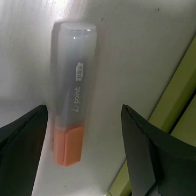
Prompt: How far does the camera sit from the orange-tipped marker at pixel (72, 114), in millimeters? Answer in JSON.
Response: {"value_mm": 147}

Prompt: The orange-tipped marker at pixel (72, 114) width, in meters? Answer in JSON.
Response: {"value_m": 0.022}

